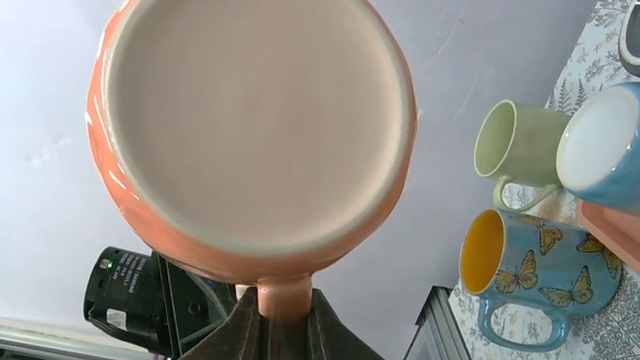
[request] Does the mug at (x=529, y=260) come before or after the image centre in a right-to-left scan?
[reply] before
[request] If the wrist camera were remounted upside down, on which side of the gripper would the mug show up in its photos, right or left?
[reply] left
